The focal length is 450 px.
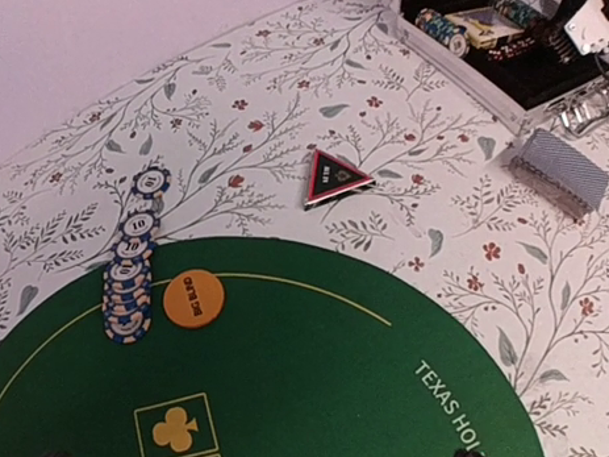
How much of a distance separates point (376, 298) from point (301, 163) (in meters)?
0.148

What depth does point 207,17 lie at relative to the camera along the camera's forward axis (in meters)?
0.517

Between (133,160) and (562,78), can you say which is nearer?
(133,160)

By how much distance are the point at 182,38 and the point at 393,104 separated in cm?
27.4

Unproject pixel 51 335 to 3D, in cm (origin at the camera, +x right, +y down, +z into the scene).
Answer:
(-20.8, 8.7, 32.2)

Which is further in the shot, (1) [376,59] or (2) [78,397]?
(1) [376,59]

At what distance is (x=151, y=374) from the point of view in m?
0.303

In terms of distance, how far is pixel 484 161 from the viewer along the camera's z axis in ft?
1.336

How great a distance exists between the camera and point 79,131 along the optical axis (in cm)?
46.2

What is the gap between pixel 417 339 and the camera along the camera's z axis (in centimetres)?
31.3

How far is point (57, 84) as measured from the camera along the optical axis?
1.442 ft

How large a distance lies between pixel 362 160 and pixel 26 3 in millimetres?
374

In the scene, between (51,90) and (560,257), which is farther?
(51,90)

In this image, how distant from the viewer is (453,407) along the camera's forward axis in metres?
0.283

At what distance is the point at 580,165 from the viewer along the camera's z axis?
1.204 ft

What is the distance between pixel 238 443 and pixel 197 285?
126mm

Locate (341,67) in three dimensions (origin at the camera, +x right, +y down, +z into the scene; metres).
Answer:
(0.044, -0.183, 0.492)
